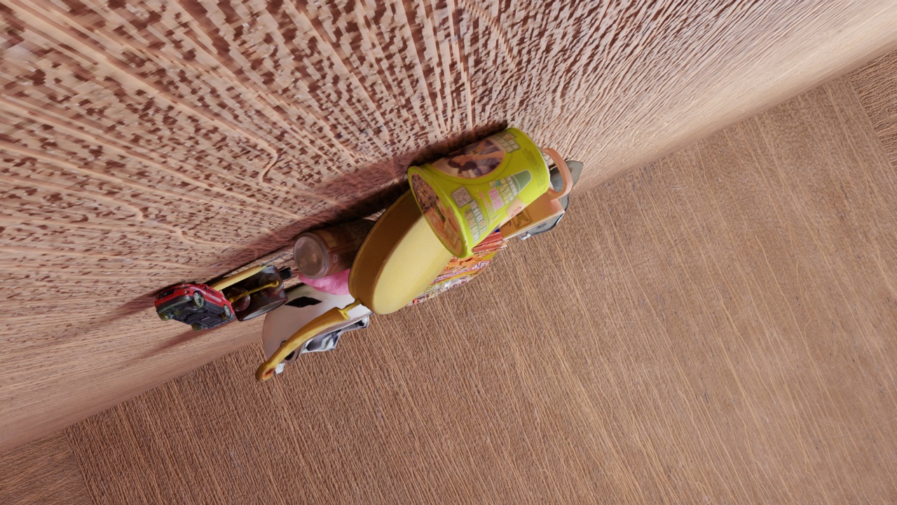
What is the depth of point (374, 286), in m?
0.776
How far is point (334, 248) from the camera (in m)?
0.779
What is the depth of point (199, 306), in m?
0.757
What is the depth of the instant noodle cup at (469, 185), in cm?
68.1
